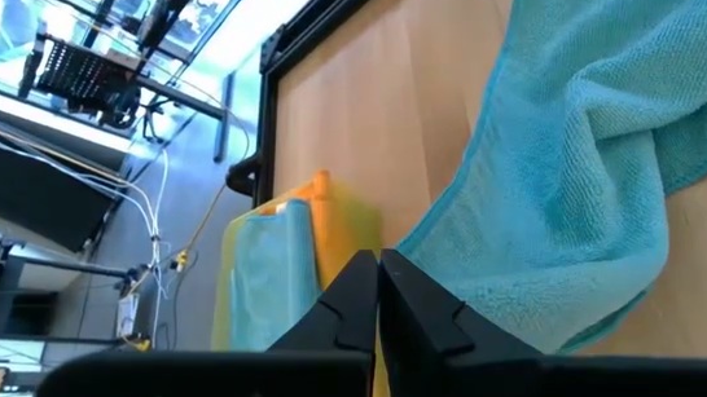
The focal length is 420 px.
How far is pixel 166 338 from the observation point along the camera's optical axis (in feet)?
9.274

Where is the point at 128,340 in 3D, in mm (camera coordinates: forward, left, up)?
(3012, 1652, -1046)

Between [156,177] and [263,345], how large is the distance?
161.26 inches

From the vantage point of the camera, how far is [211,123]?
10.960ft

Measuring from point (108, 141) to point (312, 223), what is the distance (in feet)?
17.200

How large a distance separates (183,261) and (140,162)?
7.005 ft

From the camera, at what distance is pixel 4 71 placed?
4035 millimetres

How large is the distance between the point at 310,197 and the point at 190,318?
2616 millimetres

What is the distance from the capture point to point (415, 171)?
1.268 ft

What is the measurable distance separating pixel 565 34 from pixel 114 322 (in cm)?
382.3

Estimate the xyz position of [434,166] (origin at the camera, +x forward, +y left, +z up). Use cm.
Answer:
(37.1, -7.1, 2.9)

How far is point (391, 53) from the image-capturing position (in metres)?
0.462

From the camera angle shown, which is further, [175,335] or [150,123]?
[150,123]

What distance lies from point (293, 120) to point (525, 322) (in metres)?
0.450

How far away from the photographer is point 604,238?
0.221m

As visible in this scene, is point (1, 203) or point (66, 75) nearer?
point (66, 75)

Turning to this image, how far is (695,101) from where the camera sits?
0.747ft

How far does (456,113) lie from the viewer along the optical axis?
371mm

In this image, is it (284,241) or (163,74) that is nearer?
(284,241)

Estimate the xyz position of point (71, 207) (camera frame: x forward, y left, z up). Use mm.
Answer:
(4534, 3134, -101)

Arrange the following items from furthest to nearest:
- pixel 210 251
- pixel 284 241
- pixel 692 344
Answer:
1. pixel 210 251
2. pixel 284 241
3. pixel 692 344

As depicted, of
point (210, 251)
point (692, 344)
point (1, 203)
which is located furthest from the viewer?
point (1, 203)

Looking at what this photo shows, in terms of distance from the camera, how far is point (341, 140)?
1.587 ft
